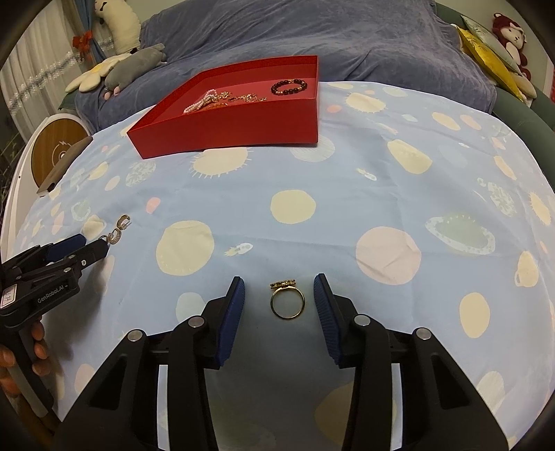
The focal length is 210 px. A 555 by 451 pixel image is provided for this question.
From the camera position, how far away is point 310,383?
91 mm

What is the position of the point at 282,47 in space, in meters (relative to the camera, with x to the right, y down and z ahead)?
(0.020, -0.692, 0.618)

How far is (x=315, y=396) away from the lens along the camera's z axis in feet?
0.281

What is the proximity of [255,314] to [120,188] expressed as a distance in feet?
0.771

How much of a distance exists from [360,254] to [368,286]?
2.2 centimetres

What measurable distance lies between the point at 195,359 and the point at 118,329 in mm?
118

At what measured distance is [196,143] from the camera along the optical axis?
0.220 metres

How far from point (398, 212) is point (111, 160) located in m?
0.412

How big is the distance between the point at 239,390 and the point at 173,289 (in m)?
0.081

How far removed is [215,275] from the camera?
137 mm

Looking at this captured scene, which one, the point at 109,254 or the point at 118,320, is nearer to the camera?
the point at 118,320

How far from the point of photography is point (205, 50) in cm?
84.5

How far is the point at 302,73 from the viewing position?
1.062ft

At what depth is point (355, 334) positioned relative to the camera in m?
0.069

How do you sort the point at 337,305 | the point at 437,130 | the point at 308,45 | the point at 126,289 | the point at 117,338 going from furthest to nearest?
1. the point at 308,45
2. the point at 437,130
3. the point at 126,289
4. the point at 117,338
5. the point at 337,305

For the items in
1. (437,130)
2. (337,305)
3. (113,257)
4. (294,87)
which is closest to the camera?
(337,305)

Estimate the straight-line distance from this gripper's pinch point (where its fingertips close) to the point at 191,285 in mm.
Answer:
60

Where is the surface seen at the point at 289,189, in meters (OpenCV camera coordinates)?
(0.010, -0.029, 0.174)

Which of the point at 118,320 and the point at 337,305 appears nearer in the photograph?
the point at 337,305

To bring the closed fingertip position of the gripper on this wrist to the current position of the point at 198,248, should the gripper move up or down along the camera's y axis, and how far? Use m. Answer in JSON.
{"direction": "up", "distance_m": 0.019}

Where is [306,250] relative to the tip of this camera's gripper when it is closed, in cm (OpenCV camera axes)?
(1.8, -2.0, 1.1)

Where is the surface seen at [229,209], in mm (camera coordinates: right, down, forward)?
(-39, -13, 170)

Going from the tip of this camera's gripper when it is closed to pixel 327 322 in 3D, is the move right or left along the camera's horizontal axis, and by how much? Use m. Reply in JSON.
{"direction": "right", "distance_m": 0.022}

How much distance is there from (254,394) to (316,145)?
21.6 cm

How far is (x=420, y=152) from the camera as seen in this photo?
177 millimetres

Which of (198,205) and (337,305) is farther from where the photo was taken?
(198,205)

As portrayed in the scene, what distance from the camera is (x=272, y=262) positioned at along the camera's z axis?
0.454 ft
